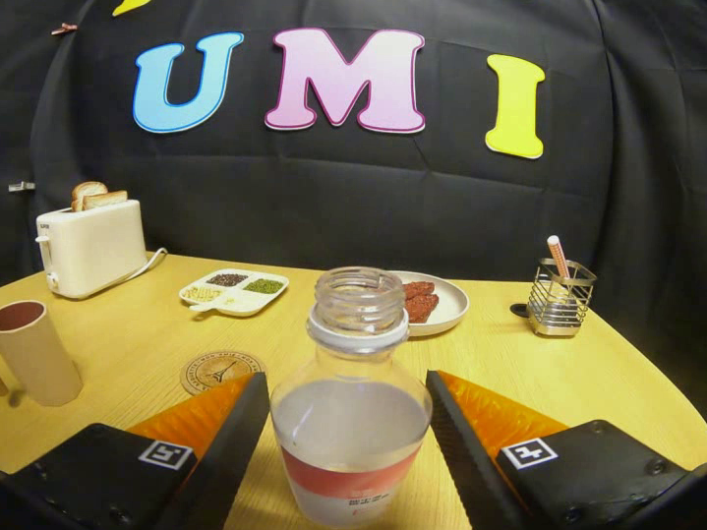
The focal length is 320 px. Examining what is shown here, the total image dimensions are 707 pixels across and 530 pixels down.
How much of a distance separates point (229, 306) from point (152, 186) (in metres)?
0.494

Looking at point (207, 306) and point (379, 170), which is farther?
point (379, 170)

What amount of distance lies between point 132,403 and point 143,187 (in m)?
0.679

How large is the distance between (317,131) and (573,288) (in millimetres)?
570

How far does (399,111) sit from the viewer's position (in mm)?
584

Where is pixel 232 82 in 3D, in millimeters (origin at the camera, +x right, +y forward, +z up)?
(-276, 581, 471)

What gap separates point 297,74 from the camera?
1.867ft

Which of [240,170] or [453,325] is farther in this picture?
[240,170]

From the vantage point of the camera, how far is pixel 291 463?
0.361 feet

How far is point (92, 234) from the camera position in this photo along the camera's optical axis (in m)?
0.410

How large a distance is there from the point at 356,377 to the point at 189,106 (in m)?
0.784

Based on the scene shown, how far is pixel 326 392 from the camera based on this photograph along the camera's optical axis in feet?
0.348

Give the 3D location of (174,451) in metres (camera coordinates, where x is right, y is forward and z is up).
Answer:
(-0.052, 0.068, -0.064)

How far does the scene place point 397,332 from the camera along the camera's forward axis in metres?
0.104

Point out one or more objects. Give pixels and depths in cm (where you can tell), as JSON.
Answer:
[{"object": "round printed coaster", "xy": [218, 368], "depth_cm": 28.1}, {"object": "cream toaster", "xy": [92, 245], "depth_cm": 41.3}, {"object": "wooden table", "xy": [140, 343], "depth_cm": 30.9}, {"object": "beige cup", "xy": [31, 353]}, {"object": "wire holder", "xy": [559, 296]}]

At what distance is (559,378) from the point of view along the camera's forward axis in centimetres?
29.4

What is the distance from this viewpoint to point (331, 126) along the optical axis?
0.603 m

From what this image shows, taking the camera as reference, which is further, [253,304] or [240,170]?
[240,170]
